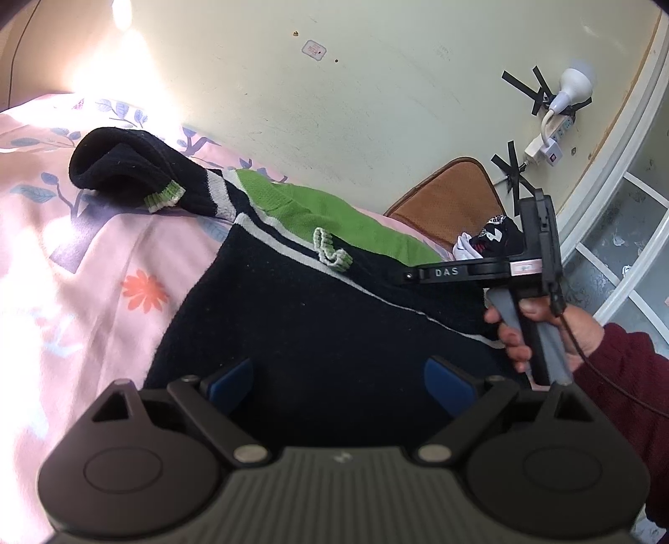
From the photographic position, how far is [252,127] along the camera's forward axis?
1.387ft

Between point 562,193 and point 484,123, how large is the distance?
367mm

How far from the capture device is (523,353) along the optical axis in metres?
0.251

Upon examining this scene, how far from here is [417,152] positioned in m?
0.519

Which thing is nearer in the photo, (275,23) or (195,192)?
(195,192)

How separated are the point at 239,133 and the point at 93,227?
0.327 m

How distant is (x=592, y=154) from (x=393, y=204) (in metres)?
0.643

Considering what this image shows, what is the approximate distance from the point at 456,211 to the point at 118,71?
26.57 inches

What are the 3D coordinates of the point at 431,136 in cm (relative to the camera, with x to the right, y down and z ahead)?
(16.3, -27.4, 50.4)

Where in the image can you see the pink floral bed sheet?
(84, 268)

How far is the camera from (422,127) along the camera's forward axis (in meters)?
0.488

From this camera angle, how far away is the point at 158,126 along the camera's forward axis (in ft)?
1.169

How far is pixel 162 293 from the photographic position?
163mm

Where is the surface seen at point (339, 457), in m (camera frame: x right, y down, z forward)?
(-0.001, 0.037, 0.060)

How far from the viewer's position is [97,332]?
0.384ft

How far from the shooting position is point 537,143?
52.3 centimetres

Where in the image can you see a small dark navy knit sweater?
(317, 317)

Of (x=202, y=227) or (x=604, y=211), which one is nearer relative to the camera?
(x=202, y=227)

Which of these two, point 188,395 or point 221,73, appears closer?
point 188,395
